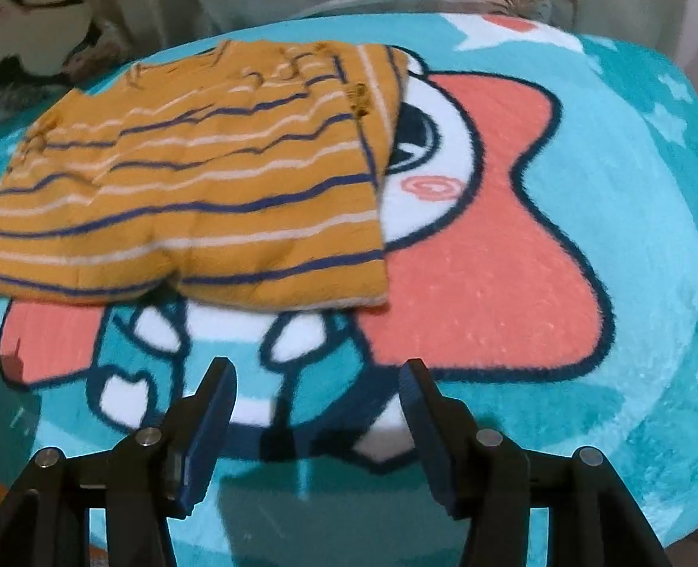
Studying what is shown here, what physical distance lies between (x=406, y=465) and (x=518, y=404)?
6.2 cm

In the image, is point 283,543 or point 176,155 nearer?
point 283,543

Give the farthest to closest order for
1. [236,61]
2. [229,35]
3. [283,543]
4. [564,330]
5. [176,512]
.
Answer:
[229,35], [236,61], [564,330], [283,543], [176,512]

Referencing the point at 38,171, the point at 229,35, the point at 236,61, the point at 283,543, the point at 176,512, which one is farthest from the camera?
the point at 229,35

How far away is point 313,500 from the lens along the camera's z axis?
151 millimetres

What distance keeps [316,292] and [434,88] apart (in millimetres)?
200

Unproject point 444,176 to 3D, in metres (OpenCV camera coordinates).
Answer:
(0.062, -0.067, 0.221)

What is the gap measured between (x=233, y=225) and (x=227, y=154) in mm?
52

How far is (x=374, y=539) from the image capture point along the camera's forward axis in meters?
0.14

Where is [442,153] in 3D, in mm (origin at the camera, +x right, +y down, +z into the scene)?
(64, -86, 229)

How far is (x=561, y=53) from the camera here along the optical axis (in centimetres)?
26.5

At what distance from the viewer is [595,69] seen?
25.7 centimetres

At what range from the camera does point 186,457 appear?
7.0cm

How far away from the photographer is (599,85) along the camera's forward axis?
0.24 m

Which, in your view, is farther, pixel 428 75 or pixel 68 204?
pixel 428 75

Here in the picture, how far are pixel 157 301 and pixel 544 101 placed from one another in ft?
1.06

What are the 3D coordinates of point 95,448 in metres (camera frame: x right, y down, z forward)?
(-0.149, 0.102, 0.164)

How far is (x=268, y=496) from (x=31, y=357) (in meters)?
0.21

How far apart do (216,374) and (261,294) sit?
0.08 meters

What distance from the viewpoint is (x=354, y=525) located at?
144 millimetres

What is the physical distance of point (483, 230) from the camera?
202 mm

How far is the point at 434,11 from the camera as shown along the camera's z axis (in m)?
0.32
